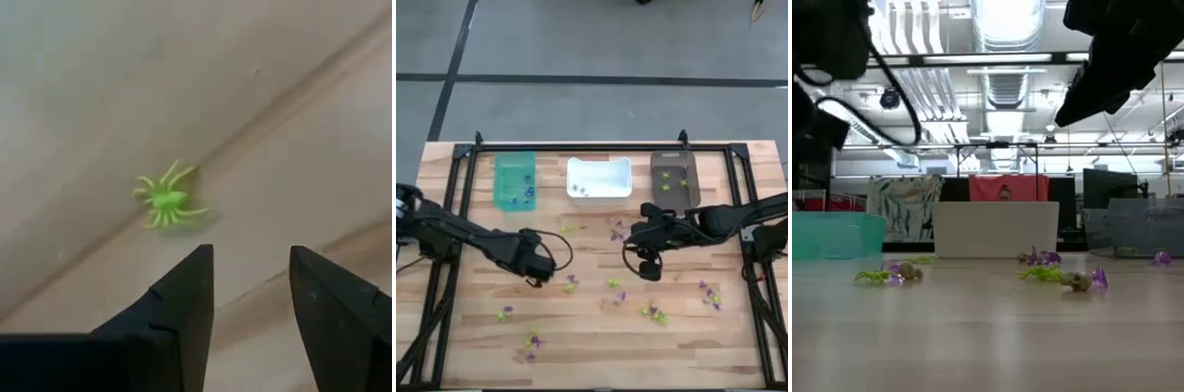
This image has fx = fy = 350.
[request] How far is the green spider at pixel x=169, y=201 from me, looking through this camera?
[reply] 0.150 meters
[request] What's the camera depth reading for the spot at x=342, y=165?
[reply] 0.127 meters
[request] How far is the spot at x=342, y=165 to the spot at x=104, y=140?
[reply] 0.098 meters
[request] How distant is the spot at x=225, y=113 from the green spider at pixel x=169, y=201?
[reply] 0.043 meters
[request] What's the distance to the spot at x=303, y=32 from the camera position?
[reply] 0.123 meters
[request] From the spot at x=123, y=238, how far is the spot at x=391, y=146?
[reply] 0.117 meters
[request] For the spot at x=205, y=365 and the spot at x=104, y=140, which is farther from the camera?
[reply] The spot at x=104, y=140
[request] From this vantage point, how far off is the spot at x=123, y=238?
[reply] 0.163 meters
